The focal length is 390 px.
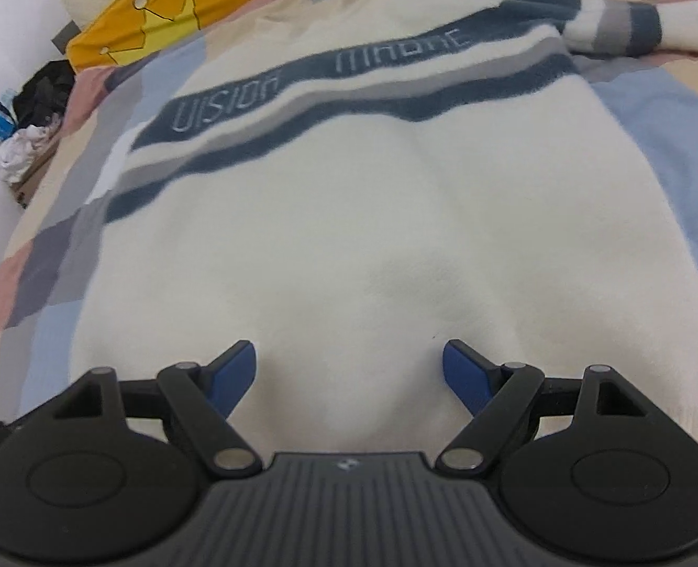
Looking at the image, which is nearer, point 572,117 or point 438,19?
point 572,117

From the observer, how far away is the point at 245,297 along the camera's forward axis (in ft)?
0.701

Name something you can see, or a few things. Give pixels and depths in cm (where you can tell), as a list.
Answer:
- bed (684, 140)
- sweater (370, 224): 21.7 cm

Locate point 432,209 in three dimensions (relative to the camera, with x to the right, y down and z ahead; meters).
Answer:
(0.047, -0.041, 0.210)

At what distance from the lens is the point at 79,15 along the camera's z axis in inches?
33.77

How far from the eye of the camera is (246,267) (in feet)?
0.750

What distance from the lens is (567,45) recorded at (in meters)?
0.283

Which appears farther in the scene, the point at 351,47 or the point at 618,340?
the point at 351,47

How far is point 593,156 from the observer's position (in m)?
0.192

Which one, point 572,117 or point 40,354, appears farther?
point 40,354

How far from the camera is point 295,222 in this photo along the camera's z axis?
0.239m

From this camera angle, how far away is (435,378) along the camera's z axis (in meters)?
0.162

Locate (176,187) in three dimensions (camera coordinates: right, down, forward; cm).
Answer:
(-15.1, -8.2, 30.9)

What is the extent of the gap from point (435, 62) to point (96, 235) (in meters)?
0.449

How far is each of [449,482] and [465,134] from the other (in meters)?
0.242

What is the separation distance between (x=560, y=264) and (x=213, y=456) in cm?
17.6

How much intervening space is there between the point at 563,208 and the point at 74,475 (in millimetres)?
226

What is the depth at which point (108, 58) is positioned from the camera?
33.84 inches
